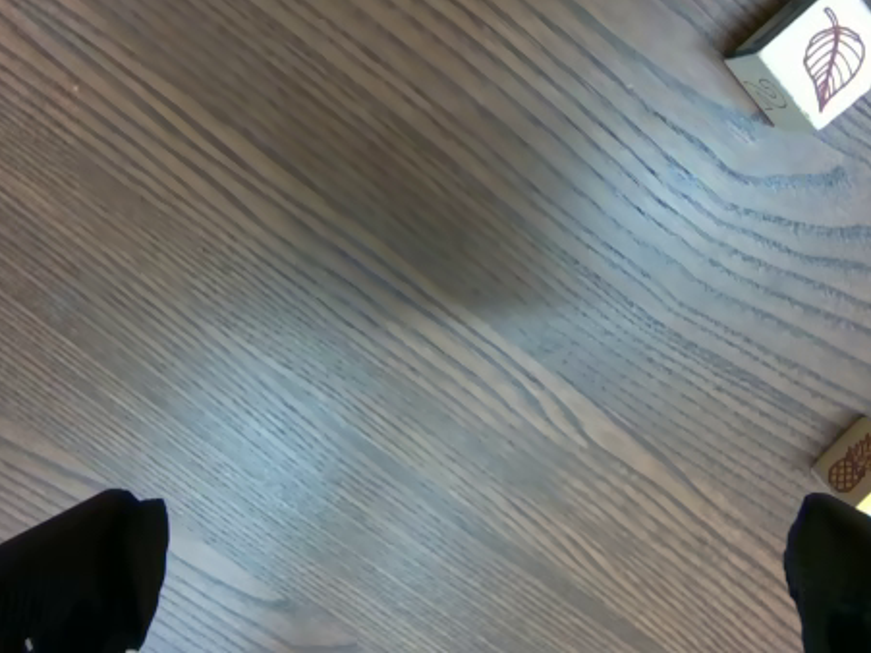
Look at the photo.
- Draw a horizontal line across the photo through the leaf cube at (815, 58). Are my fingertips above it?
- No.
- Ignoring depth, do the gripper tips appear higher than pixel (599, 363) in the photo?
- No.
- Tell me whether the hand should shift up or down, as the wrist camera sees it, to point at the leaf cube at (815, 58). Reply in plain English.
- Go up.
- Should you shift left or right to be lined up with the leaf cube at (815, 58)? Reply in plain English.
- I'd say right.
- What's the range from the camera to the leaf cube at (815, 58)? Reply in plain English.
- Its depth is about 0.177 metres.
